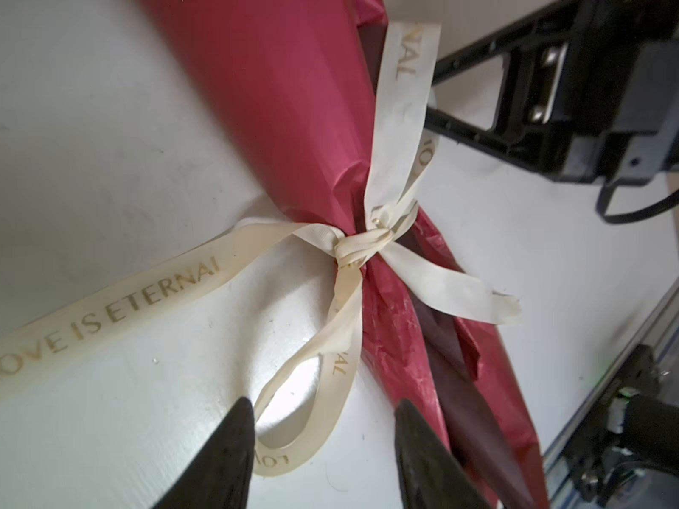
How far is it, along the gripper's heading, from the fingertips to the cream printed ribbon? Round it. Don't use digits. Five centimetres.
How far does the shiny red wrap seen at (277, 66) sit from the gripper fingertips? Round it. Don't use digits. Thirteen centimetres.
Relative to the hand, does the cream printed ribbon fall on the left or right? Left.
